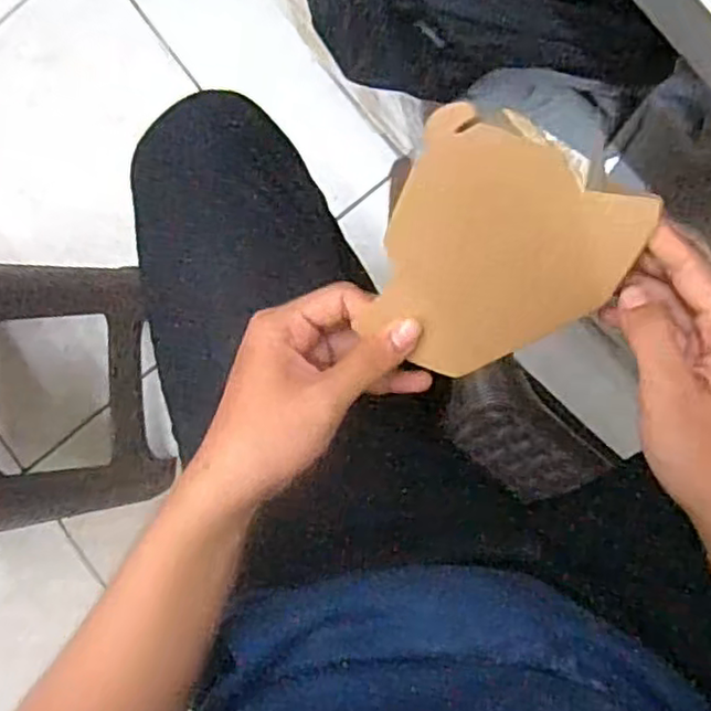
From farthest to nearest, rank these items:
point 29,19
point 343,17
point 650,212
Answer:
point 29,19 → point 343,17 → point 650,212

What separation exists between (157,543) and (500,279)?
0.22 meters

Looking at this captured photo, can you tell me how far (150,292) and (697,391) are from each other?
40.2 cm

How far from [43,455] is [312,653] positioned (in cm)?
89.9

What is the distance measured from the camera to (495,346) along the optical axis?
38.9cm

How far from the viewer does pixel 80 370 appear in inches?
45.84

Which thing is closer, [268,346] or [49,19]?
[268,346]

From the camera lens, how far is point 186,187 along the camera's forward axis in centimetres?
57.5

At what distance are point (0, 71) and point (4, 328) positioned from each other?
417 mm

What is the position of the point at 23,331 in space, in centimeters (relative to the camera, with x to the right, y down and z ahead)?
(-51.0, -3.6, 113.3)

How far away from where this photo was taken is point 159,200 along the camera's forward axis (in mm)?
573

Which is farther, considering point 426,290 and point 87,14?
point 87,14

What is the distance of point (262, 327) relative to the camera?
1.259ft

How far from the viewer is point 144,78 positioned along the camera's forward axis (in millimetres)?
1193

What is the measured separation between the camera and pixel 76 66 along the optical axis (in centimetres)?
119.1

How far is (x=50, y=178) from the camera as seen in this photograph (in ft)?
3.96

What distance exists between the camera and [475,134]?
338mm

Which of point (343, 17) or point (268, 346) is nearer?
point (268, 346)

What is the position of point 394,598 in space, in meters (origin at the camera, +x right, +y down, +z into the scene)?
(0.023, 0.140, 0.425)

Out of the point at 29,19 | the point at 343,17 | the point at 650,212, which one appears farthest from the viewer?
the point at 29,19

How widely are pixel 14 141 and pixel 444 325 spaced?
106.3 cm

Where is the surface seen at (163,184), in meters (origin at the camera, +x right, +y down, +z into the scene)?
(-0.149, -0.132, 0.572)

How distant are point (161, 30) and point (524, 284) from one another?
1.01 metres
